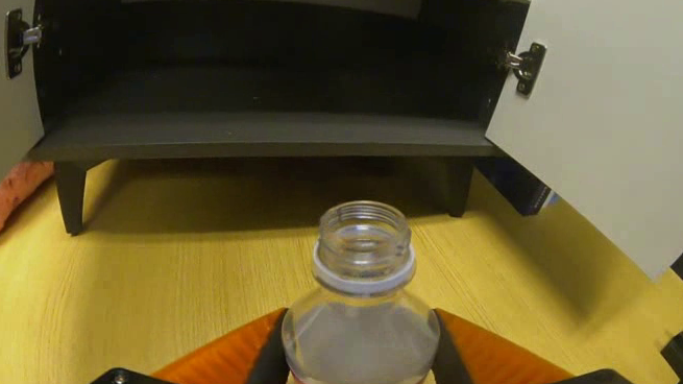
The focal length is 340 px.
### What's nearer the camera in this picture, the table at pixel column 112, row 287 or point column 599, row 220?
point column 599, row 220

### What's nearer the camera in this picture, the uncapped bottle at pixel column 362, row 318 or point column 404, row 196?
the uncapped bottle at pixel column 362, row 318

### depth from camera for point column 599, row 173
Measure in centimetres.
approx. 20.6cm

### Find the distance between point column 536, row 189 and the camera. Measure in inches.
approx. 14.8in

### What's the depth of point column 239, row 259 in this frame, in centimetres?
approx. 29.8cm

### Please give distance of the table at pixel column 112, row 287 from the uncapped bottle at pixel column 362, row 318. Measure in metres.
approx. 0.261m

